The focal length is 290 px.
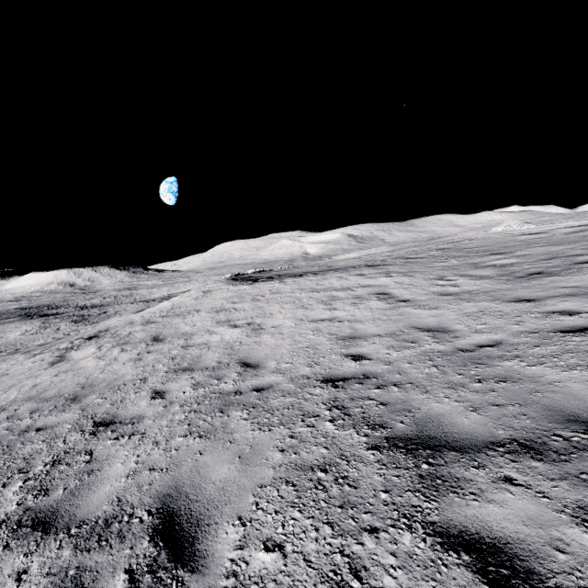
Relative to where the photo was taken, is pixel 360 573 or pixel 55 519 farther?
pixel 55 519

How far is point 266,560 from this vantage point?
2109 mm

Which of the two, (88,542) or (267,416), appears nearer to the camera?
(88,542)

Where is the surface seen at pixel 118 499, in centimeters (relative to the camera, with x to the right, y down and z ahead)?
(-189, 220, 315)

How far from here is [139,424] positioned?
490 cm

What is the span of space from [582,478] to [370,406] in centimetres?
207

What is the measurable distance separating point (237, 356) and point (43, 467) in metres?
3.99

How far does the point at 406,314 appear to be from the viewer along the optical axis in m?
7.93

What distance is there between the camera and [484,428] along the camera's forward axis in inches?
119

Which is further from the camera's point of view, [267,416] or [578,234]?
[578,234]

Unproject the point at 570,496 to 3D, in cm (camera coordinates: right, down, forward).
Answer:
(199, 146, 212)

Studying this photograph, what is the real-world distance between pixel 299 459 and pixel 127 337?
11.8m

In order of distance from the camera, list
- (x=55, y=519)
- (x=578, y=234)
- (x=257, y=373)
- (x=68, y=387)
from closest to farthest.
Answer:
(x=55, y=519) < (x=257, y=373) < (x=68, y=387) < (x=578, y=234)

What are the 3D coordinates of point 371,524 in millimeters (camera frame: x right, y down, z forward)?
(584, 1731, 2211)

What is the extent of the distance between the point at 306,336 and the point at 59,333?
49.6 m

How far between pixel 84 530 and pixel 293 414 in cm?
246

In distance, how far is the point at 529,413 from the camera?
3.13 m

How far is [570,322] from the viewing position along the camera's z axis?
530 centimetres

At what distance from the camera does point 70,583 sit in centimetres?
230

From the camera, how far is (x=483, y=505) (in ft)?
7.14

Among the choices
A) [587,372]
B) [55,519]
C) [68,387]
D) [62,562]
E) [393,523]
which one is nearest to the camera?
[393,523]

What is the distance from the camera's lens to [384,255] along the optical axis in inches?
1022

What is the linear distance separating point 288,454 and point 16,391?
9.19 m
